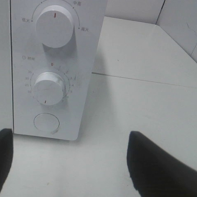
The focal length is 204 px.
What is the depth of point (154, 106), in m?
0.427
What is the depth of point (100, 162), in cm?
29.2
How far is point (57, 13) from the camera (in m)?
0.190
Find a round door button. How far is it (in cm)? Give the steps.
Pixel: (46, 122)
Opposite edges: (34, 121), (59, 124)
Span in pixels = √((59 - 34)² + (124 - 121)²) = 25 px
Real span ≈ 3.4 cm
Depth = focal length · real span / span in pixels = 204 · 3.4 / 25 = 27.7 cm
